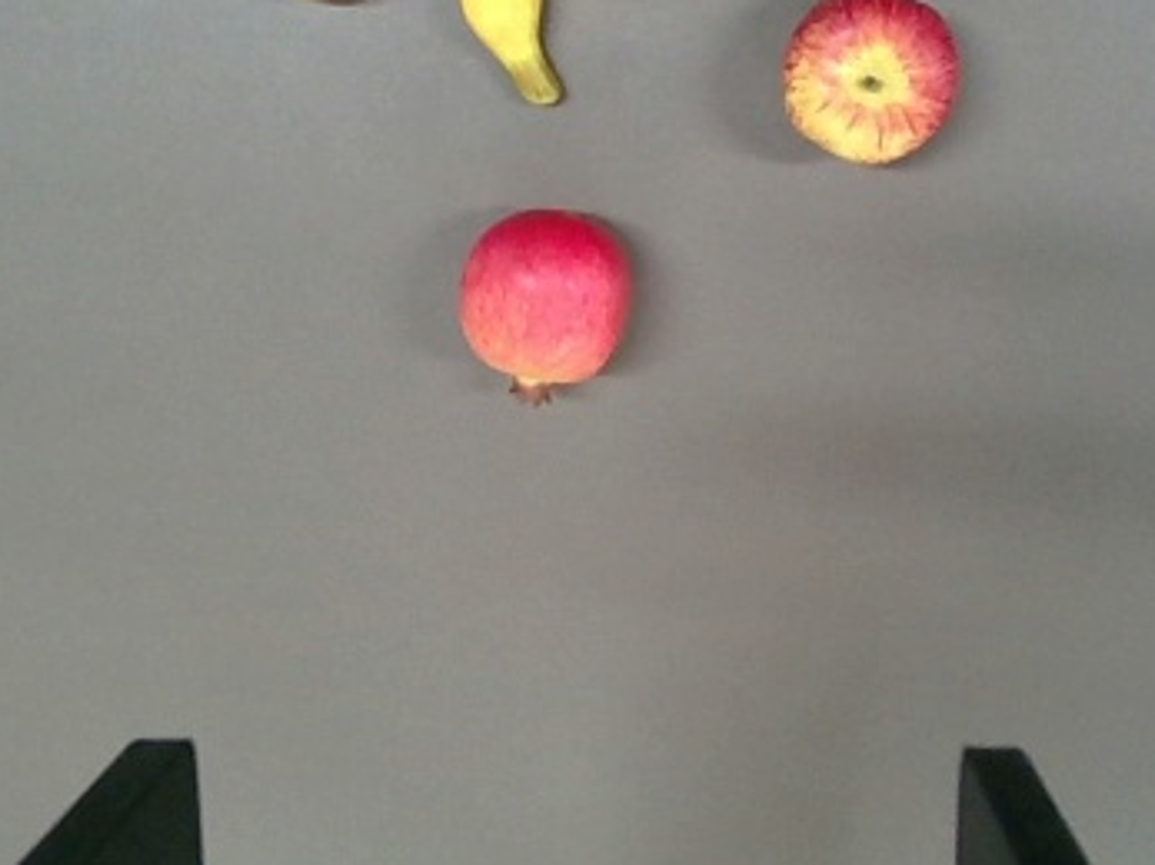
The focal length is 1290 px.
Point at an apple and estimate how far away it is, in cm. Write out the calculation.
Position in the image: (873, 54)
Opposite edges: (787, 48), (951, 102)
Apparent size = sqrt((951 - 787)^2 + (102 - 48)^2) = 173 px
Physical size ≈ 7.2 cm
Depth = focal length * physical size / apparent size = 1290 * 7.2 / 173 = 53.7 cm
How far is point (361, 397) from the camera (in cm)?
63.5
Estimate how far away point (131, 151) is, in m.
0.61
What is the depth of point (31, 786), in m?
0.69
